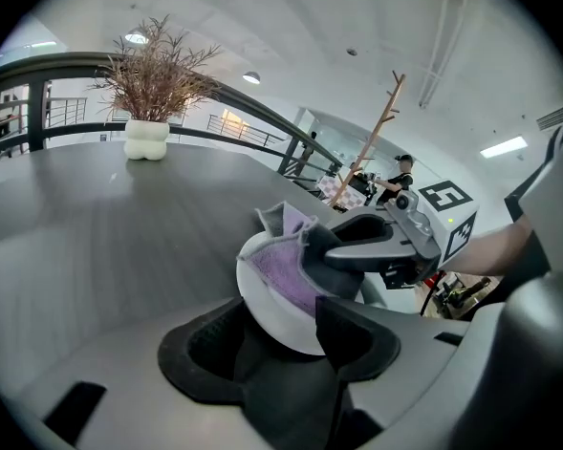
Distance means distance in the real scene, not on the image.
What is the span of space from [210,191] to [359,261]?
9.74 inches

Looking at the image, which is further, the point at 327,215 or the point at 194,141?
the point at 194,141

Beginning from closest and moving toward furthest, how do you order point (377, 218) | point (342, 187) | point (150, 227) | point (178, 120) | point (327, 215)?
point (150, 227) → point (377, 218) → point (327, 215) → point (342, 187) → point (178, 120)

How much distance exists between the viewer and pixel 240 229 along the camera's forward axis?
0.187 metres

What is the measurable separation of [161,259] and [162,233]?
3.5 centimetres

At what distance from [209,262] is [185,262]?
0.022 m

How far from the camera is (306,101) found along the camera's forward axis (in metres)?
3.548

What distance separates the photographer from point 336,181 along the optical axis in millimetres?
1794

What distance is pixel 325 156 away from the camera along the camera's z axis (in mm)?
1677

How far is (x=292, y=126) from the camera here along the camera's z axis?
92.2cm

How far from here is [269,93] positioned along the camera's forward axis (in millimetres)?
4003

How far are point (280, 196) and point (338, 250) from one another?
245mm

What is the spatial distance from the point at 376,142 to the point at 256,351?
4807 millimetres

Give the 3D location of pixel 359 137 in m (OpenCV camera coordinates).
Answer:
(2.360, -2.663, 3.684)

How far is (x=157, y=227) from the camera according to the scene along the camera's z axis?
0.126 metres

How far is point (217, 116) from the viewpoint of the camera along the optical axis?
5.603m

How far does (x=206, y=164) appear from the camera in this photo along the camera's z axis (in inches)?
13.46

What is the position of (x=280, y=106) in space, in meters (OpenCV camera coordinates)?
(-0.027, -3.946, 4.042)

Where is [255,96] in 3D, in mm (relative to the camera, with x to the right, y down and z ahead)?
(-947, -4763, 4313)

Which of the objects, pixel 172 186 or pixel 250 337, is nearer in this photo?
pixel 250 337

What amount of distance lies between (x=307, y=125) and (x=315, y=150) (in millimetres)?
4196

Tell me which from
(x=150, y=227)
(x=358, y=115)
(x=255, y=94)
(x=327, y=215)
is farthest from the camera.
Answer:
(x=255, y=94)

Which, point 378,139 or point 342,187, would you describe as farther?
point 378,139
